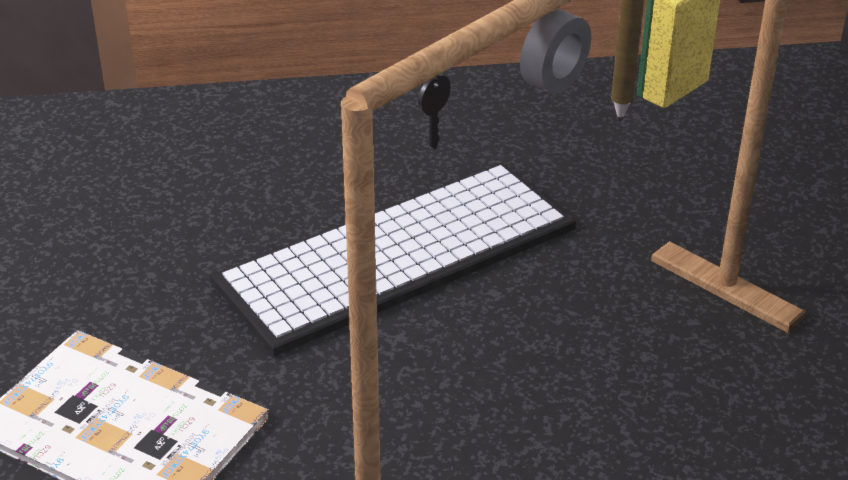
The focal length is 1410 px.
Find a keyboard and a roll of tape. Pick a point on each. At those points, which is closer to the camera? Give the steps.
Keyboard: at (408, 255), depth ≈ 142.1 cm
Roll of tape: at (555, 51), depth ≈ 94.1 cm
Comparison: 94.1 < 142.1
Closer to the camera: roll of tape
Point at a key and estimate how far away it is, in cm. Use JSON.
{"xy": [433, 103], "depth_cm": 89.7}
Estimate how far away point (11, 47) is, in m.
2.07
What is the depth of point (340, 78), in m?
1.72
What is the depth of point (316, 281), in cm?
138.3
